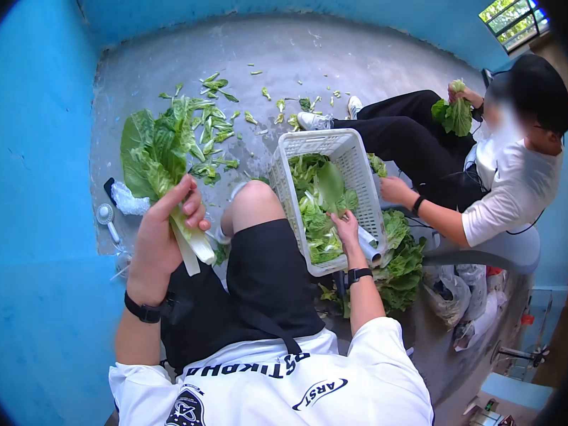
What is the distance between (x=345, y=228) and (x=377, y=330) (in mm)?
307

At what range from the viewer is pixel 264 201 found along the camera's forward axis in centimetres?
43.5

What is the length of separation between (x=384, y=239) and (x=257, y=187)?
1.989ft

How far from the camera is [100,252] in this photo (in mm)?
744

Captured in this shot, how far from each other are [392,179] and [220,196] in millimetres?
730

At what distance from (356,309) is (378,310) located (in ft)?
0.173

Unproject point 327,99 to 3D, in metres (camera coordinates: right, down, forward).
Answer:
(0.269, -0.682, 1.166)

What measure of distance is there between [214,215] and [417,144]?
90.5 centimetres

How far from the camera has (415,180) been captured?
2.541 ft

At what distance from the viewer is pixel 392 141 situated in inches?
29.64

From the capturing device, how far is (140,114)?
0.794 feet

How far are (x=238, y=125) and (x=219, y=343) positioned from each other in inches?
37.94

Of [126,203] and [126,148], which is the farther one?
[126,203]

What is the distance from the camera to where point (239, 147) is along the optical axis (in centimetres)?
101.5

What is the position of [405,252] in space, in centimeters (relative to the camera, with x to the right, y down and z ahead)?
(51.0, 16.4, 80.4)

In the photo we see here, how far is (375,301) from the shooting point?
43.7cm

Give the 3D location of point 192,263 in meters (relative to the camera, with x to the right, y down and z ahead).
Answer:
(-0.121, 0.068, 0.267)

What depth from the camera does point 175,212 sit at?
25.2 centimetres

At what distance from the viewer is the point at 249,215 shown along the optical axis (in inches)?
16.74
